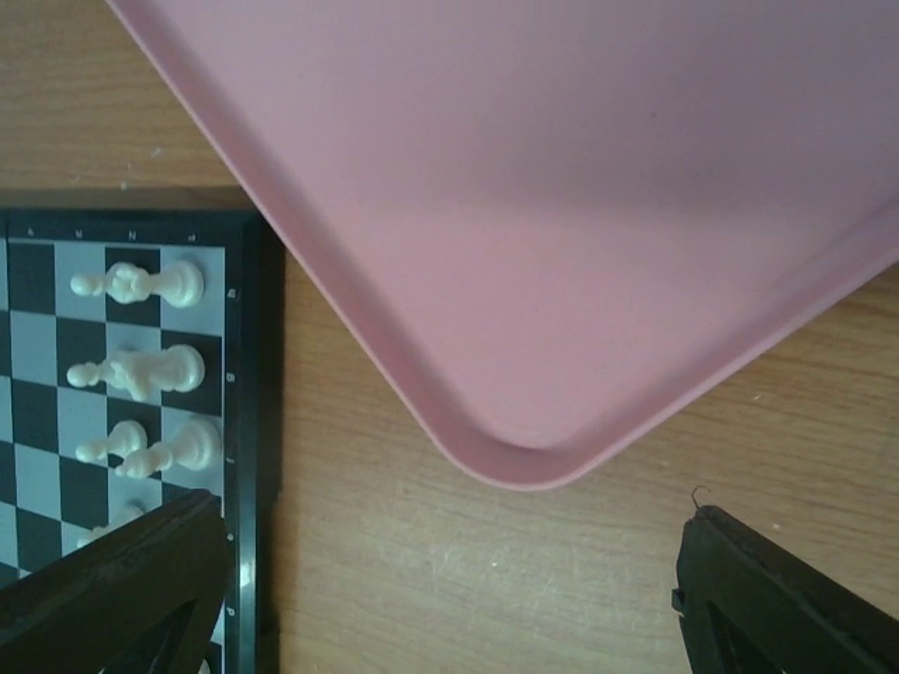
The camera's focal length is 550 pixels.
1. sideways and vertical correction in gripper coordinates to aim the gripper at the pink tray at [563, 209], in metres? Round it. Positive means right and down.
(0.03, -0.03)
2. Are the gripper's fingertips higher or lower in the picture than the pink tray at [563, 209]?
Lower
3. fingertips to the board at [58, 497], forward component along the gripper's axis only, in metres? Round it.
0.12
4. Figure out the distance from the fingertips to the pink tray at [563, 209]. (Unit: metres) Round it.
0.11
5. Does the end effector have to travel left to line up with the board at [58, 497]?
Yes
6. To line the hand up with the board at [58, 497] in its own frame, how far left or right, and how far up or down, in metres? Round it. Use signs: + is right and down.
(-0.18, 0.10)
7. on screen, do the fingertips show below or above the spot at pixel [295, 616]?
Above
